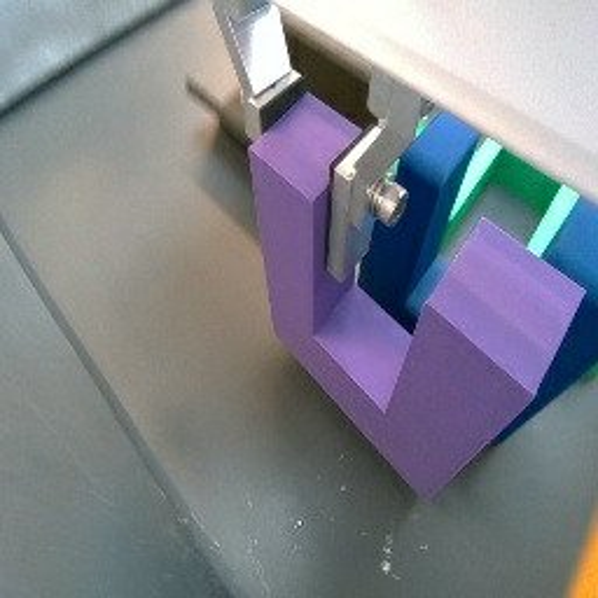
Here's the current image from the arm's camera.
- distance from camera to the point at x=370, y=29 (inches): 3
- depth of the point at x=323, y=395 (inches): 8
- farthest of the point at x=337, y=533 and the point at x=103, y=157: point at x=103, y=157
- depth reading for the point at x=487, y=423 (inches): 4
